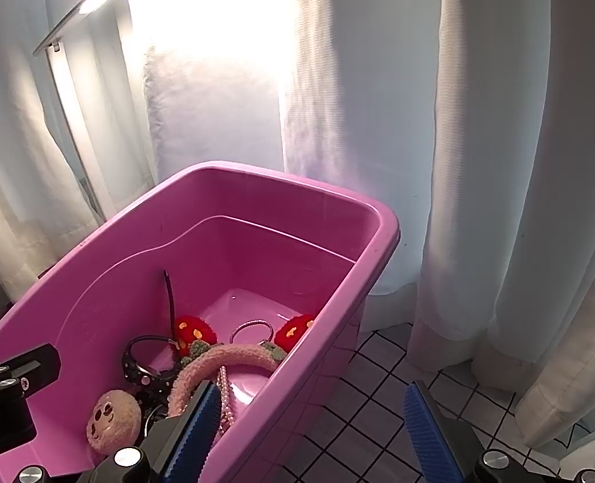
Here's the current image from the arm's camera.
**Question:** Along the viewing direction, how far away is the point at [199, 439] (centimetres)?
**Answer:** 8.7

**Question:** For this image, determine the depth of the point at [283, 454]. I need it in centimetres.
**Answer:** 28.6

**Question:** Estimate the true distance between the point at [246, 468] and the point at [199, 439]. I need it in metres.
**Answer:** 0.140

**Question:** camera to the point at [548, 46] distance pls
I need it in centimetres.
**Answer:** 15.1

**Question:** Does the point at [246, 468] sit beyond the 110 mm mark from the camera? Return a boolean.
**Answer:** True

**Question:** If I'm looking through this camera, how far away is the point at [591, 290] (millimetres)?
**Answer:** 204

